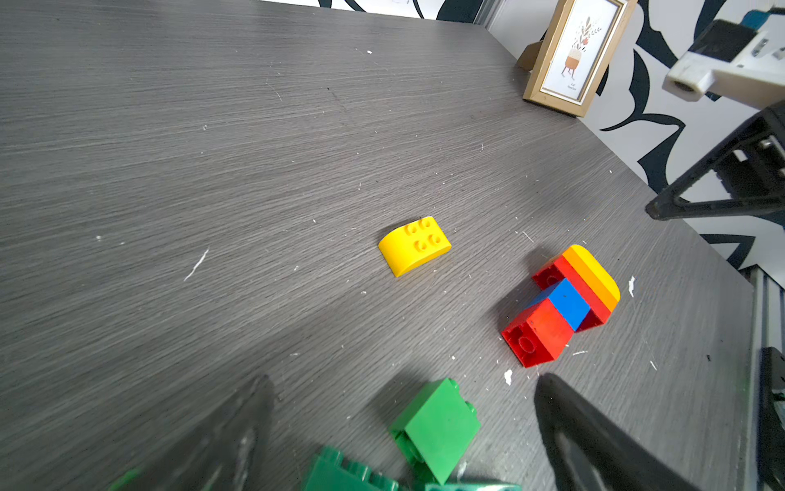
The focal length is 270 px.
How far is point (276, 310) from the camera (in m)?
0.185
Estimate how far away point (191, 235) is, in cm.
19.1
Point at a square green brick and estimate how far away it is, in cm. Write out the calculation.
Position in the image: (434, 430)
Endpoints: (409, 463), (463, 400)
Size in pixels = sqrt((463 - 409)^2 + (463 - 400)^2) = 83 px
Actual size: about 4.9 cm
Distance = focal length * actual size / size in pixels = 270 * 4.9 / 83 = 15.9 cm
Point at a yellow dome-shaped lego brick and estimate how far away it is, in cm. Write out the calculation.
Position in the image: (415, 242)
Endpoints: (404, 225), (423, 263)
Size in pixels = sqrt((423 - 404)^2 + (263 - 225)^2) = 42 px
Actual size: about 3.4 cm
Distance = focal length * actual size / size in pixels = 270 * 3.4 / 42 = 21.9 cm
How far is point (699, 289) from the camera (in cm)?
39.9
